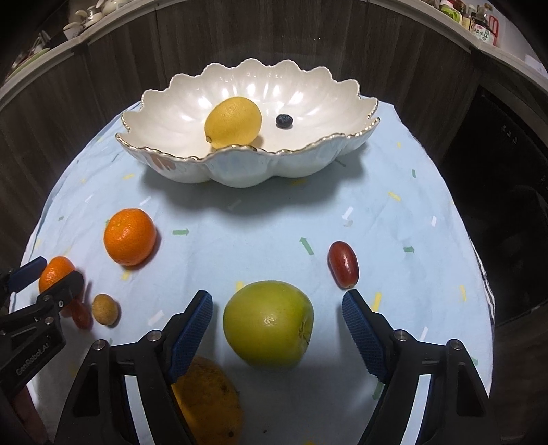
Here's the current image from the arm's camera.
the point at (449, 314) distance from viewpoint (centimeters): 12.0
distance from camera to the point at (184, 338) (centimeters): 7.6
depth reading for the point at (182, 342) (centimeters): 7.3
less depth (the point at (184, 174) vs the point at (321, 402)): point at (321, 402)
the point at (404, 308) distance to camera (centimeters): 12.8
